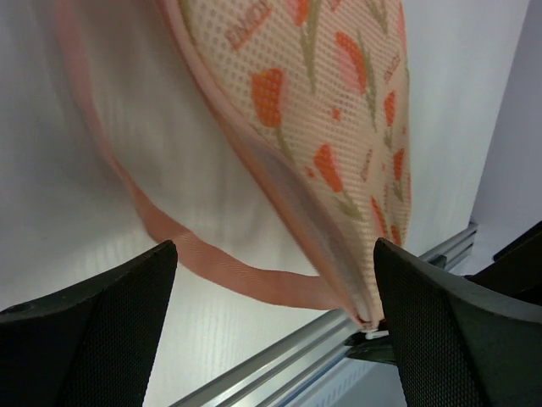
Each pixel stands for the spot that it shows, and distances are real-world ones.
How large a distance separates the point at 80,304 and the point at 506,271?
0.18 meters

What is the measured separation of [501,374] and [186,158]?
15.0 cm

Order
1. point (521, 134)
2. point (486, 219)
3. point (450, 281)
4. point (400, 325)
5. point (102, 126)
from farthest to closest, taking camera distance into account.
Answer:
point (486, 219)
point (521, 134)
point (102, 126)
point (400, 325)
point (450, 281)

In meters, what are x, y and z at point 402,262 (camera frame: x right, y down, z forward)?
(0.043, 0.020, 0.113)

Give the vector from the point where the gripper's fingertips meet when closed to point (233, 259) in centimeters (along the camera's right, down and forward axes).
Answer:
(-2.6, 1.6, 6.4)

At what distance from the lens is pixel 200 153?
17.5cm

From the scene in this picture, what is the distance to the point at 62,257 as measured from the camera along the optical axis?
14.1 cm

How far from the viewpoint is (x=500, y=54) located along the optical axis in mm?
498

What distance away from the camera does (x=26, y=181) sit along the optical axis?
12.4 centimetres

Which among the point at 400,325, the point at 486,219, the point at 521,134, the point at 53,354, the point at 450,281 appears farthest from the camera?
the point at 486,219

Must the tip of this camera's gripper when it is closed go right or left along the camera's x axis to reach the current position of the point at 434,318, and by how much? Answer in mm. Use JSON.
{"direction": "right", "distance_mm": 45}

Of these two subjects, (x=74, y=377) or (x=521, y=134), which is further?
(x=521, y=134)

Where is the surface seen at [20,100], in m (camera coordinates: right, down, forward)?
(-0.091, -0.037, 0.117)

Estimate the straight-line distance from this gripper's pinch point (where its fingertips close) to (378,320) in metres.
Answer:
0.07

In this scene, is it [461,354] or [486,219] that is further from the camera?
[486,219]

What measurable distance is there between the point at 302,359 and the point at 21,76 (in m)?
0.30

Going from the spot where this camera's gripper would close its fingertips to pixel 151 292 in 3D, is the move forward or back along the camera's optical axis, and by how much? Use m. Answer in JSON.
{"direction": "back", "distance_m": 0.031}

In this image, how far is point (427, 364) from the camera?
0.312 ft

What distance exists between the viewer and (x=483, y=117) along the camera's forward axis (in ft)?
1.73

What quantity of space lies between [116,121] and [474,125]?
20.78 inches

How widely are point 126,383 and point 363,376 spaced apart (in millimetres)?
418

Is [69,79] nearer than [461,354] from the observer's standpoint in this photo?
No

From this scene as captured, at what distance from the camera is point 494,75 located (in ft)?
1.67

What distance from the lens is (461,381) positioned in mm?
77

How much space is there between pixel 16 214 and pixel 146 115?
2.54 inches

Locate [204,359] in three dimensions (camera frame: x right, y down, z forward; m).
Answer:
(-0.048, 0.103, 0.221)

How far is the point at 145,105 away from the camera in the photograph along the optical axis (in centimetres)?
14.8
